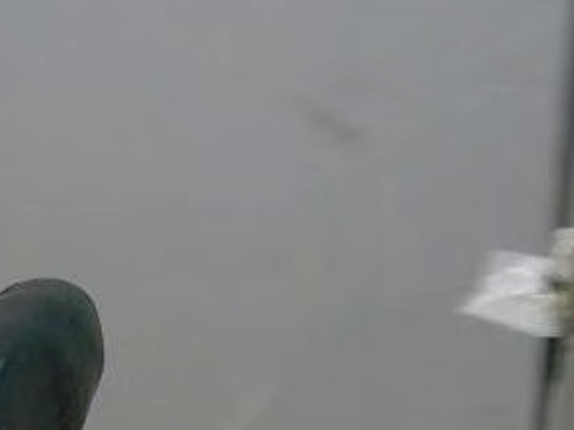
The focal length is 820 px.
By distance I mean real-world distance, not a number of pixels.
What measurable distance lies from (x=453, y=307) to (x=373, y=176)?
64 millimetres

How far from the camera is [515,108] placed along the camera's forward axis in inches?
10.77

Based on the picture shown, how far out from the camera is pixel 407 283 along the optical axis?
13.26 inches

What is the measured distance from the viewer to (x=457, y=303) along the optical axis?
327 mm

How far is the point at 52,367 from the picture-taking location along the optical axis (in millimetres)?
83

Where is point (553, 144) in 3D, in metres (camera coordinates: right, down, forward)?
(0.089, -0.023, 0.273)

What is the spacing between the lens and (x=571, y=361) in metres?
0.322

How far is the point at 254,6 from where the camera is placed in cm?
31.2

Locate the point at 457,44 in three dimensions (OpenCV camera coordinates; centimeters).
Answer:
(5.7, -5.6, 27.4)

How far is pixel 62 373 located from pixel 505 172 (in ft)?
0.745

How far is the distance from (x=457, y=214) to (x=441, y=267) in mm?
27

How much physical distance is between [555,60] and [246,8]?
0.388ft

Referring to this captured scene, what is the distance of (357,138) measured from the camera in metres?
0.314

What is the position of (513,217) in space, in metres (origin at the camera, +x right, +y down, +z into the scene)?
(0.082, 0.001, 0.294)

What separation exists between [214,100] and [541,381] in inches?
7.06

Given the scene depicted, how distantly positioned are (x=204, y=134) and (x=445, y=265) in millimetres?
120

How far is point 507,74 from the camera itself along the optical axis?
27.0 cm

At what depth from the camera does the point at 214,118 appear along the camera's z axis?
0.351 m
